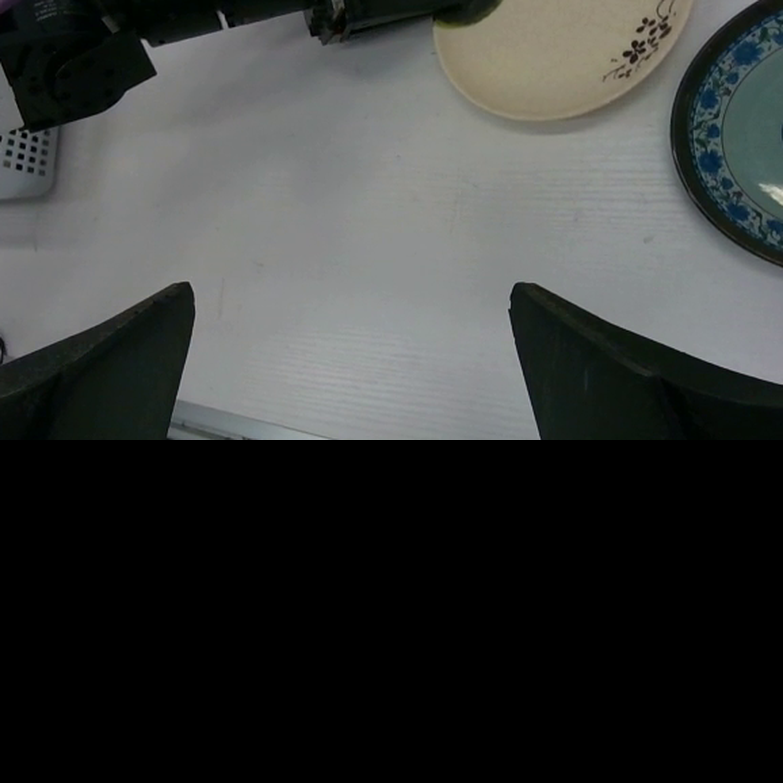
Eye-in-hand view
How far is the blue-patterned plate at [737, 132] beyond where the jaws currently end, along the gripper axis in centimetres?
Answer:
13.1
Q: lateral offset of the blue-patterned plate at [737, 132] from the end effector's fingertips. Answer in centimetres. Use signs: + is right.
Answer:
+20.2
